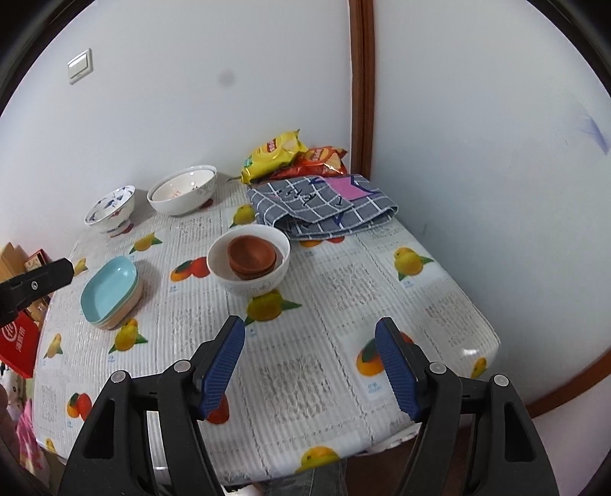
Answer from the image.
Prompt: The spot at (448,144) or the spot at (360,421): which one is farther away from the camera?
Response: The spot at (448,144) is the more distant one.

Prompt: Taking the spot at (442,335) as the reference, how far behind it is the spot at (172,248) in depth, in mm? No need to be exact.
Response: My estimate is 147 mm.

Prompt: Distance of the spot at (304,190) from the lens, in mm? No need to be exact.
Response: Close to 479 mm.

